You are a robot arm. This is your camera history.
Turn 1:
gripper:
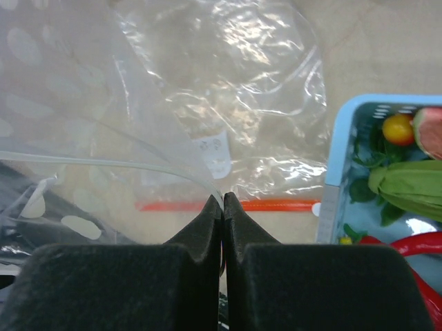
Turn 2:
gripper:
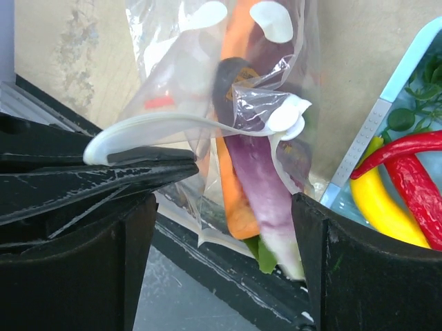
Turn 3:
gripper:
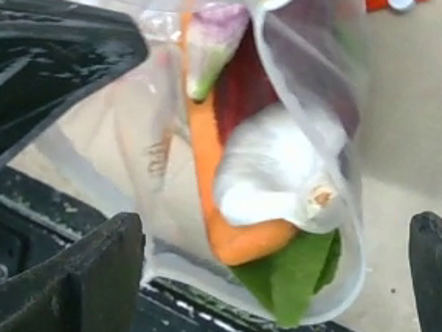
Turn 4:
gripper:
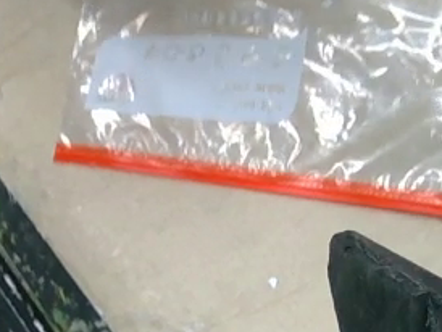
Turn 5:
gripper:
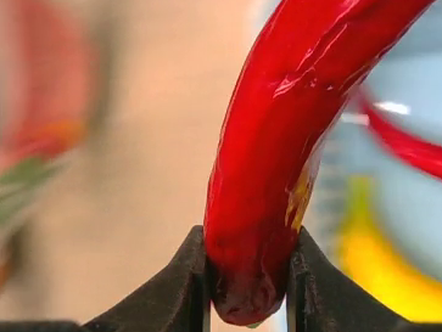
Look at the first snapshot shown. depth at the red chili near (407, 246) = 20.7 cm
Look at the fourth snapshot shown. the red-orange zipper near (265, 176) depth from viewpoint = 37.4 cm
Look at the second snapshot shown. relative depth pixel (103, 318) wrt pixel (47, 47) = -42.6 cm
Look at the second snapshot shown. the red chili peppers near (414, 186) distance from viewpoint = 24.7 cm
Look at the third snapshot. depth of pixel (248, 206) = 22.6 cm
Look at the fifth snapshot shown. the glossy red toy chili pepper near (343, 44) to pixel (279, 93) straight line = 1.5 cm
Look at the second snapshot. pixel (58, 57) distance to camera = 50.3 cm
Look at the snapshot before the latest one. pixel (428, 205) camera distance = 34.4 cm
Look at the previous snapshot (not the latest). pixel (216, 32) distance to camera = 39.9 cm
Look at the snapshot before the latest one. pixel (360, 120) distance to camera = 36.3 cm
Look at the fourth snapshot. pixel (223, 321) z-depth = 36.7 cm
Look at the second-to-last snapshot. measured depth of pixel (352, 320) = 13.7 cm
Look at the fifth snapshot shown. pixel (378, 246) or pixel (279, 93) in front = pixel (279, 93)
